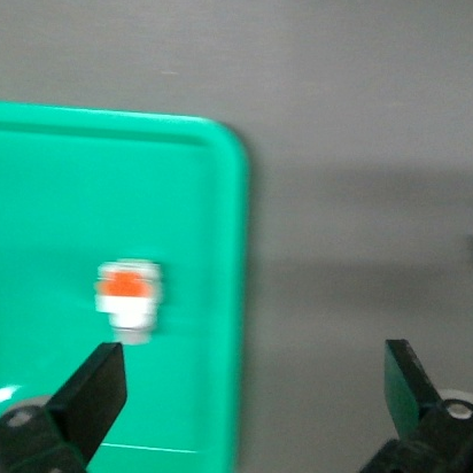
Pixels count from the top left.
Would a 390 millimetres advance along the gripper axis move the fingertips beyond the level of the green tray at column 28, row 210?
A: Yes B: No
A: Yes
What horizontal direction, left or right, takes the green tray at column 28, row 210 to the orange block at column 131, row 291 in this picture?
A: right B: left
A: right
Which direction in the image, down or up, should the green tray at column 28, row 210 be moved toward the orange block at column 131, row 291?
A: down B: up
A: down
